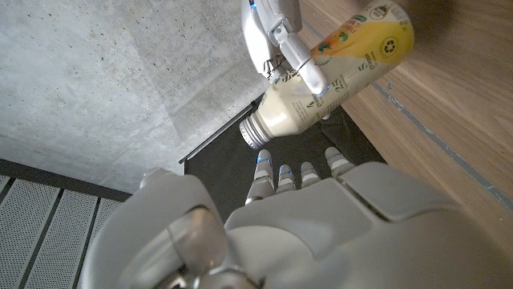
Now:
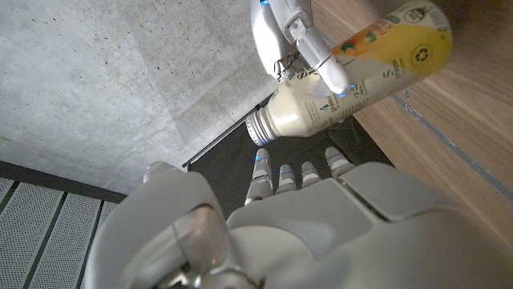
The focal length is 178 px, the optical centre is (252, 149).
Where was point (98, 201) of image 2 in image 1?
[95, 197]
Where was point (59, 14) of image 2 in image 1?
[55, 9]
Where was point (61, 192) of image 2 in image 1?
[57, 189]
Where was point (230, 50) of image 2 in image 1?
[225, 47]
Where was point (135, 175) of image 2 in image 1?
[132, 172]
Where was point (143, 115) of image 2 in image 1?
[139, 111]
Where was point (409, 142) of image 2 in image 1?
[394, 132]
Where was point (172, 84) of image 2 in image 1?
[168, 80]
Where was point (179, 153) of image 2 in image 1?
[176, 150]
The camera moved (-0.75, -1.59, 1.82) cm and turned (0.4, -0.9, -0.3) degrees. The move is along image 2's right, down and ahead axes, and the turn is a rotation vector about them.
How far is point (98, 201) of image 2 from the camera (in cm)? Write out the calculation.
Match in image 1: (95, 197)
Lens distortion: small
With the camera's turn undone = (95, 197) rotated by (-0.4, 0.9, 0.3) degrees = (99, 197)
Disparity in y = 197 − 201 = -4 px, too small to triangulate
Depth ≈ 119.8 cm
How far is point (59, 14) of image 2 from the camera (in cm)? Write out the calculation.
Match in image 1: (55, 9)
Lens distortion: small, but non-square pixels can throw off triangulation
Depth ≈ 59.4 cm
